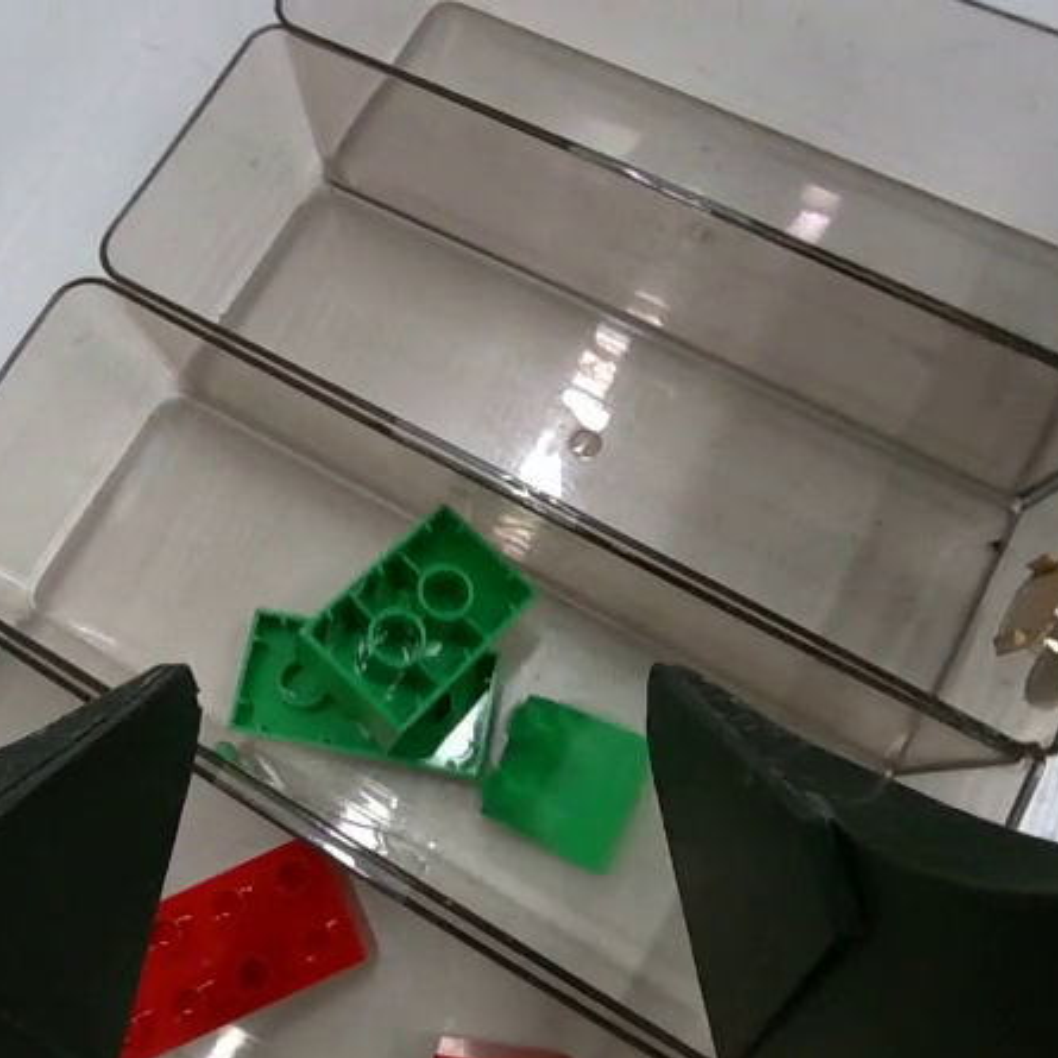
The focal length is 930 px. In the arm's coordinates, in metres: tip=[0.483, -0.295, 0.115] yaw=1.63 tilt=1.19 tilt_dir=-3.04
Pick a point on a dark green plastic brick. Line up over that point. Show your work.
Dark green plastic brick: pixel (569, 778)
Where the gripper would land: (461, 747)
Error right in the image ≈ 0.026 m
Error up in the image ≈ -0.008 m
Image right, in the arm's axes = (cos(yaw), sin(yaw)) = (cos(1.63), sin(1.63)) = (-0.059, 0.998)
Image up, in the arm's axes = (-sin(yaw), cos(yaw)) = (-0.998, -0.059)
Move = error right · image right + error up · image up = 0.026 · (-0.059, 0.998) + (-0.008) · (-0.998, -0.059) = (0.006, 0.026) m
Goal = tip + move = (0.483, -0.295) + (0.006, 0.026) = (0.489, -0.269) m
Distance to move = √(0.006² + 0.026²) = 0.027 m
Already lined up (within 0.02 m)? 0.027 ≥ 0.02, so no
